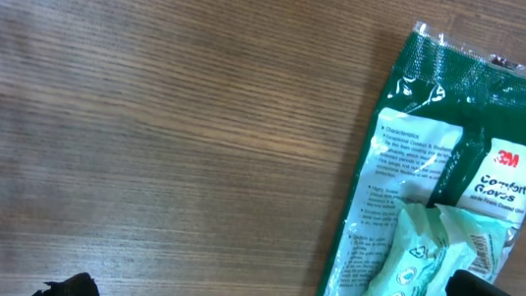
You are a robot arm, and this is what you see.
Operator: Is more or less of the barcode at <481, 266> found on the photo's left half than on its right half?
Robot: Less.
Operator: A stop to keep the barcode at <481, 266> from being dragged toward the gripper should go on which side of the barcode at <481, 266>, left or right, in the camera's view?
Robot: Left.
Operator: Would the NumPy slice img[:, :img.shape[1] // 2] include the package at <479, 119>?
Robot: No.
